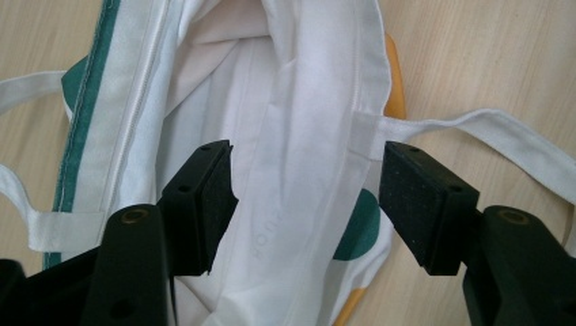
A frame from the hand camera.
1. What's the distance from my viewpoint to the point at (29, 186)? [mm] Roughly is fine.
roughly 284 millimetres
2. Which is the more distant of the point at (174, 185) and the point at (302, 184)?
the point at (302, 184)
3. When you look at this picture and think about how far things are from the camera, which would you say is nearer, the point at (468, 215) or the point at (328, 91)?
the point at (468, 215)
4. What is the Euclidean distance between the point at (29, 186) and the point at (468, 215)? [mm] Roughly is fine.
roughly 364 millimetres
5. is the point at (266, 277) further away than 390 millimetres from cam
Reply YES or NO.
NO
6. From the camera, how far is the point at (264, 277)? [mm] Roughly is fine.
roughly 225 millimetres
